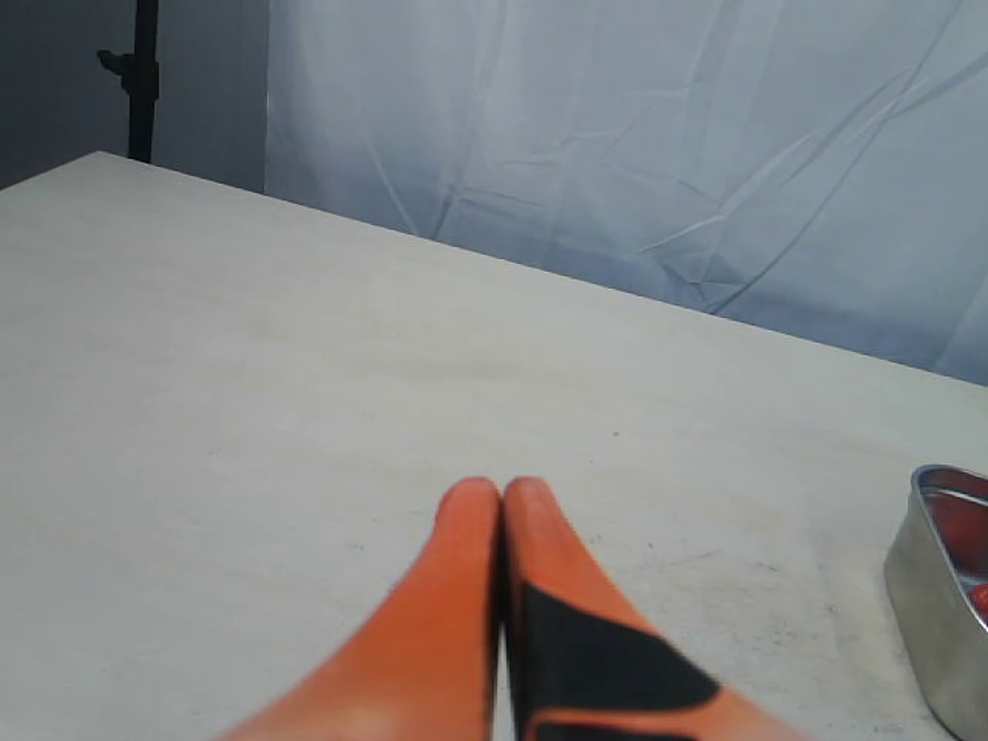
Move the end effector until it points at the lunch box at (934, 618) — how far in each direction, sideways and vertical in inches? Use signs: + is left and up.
-7.9, -6.8
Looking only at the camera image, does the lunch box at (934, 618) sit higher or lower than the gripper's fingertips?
lower
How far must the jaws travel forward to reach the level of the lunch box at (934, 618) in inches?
7.2
